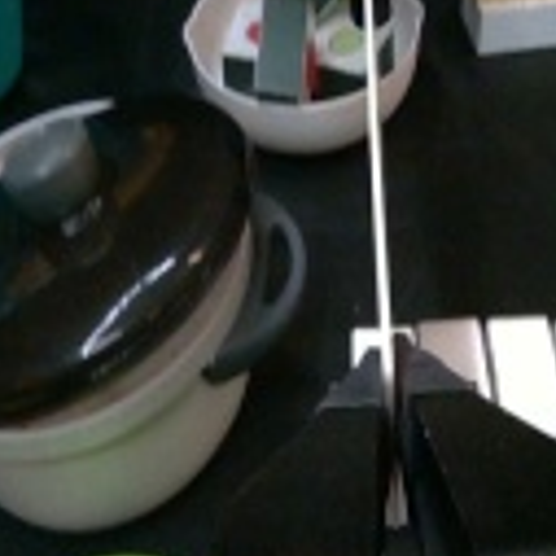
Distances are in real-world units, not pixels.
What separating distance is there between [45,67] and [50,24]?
37mm

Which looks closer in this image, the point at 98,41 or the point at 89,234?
the point at 89,234

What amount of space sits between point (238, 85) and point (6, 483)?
7.76 inches

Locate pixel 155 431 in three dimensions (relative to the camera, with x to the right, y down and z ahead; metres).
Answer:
(-0.037, 0.036, 0.221)

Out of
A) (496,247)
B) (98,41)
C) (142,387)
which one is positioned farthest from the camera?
(98,41)

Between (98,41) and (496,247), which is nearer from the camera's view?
(496,247)

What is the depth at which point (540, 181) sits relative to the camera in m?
0.33

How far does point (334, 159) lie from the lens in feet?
1.16

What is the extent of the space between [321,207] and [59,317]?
0.16m

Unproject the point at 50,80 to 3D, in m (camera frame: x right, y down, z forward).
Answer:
(-0.129, -0.085, 0.413)

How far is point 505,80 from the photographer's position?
380 mm

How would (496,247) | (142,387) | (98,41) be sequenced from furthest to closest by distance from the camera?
1. (98,41)
2. (496,247)
3. (142,387)

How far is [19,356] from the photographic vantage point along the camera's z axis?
0.20 metres

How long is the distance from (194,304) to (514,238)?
0.17 metres

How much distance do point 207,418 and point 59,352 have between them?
5.8 cm

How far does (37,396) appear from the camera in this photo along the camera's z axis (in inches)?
7.73

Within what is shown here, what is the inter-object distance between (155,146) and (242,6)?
0.621 feet

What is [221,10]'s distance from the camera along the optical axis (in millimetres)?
399

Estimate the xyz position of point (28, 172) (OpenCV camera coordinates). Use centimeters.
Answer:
(-7.4, -2.4, 21.6)

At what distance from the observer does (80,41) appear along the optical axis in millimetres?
434

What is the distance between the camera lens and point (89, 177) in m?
0.22

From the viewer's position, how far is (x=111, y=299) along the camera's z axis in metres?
0.20
